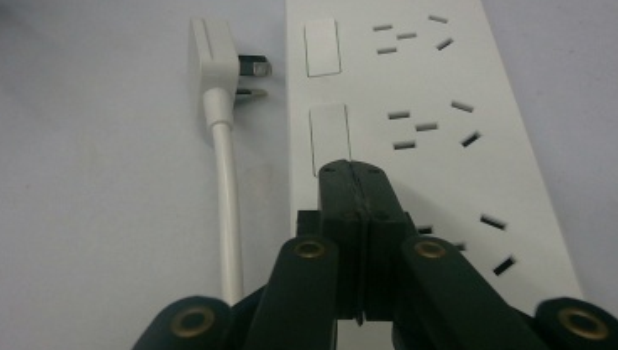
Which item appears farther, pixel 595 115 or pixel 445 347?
pixel 595 115

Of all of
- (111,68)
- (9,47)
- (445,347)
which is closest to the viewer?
(445,347)

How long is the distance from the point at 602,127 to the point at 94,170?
226mm

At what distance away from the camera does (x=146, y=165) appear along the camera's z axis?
173 mm

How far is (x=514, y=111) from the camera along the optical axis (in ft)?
0.422

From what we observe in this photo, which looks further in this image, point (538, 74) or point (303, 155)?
point (538, 74)

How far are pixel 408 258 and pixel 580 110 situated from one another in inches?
5.27

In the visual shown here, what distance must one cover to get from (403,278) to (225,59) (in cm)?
11.4

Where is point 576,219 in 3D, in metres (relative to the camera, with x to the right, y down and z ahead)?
(0.101, 0.017, 0.134)

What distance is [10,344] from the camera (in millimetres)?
150

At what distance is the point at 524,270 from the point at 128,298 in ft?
0.478

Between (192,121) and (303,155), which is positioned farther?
(192,121)

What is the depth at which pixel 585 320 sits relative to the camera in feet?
0.184

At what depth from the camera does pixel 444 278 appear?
6.2cm

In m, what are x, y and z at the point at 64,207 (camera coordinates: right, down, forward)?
(-0.113, 0.015, 0.171)

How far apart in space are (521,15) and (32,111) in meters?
0.258

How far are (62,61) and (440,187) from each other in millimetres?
218

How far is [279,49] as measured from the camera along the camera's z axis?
0.189 m

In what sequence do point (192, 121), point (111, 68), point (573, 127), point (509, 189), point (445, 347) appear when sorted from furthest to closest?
point (111, 68), point (192, 121), point (573, 127), point (509, 189), point (445, 347)

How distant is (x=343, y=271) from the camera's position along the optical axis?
3.05 inches

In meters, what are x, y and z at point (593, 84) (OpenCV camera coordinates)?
(0.124, -0.039, 0.154)

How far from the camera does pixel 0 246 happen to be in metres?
0.168

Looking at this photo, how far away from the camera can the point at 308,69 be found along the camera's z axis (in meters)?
0.149
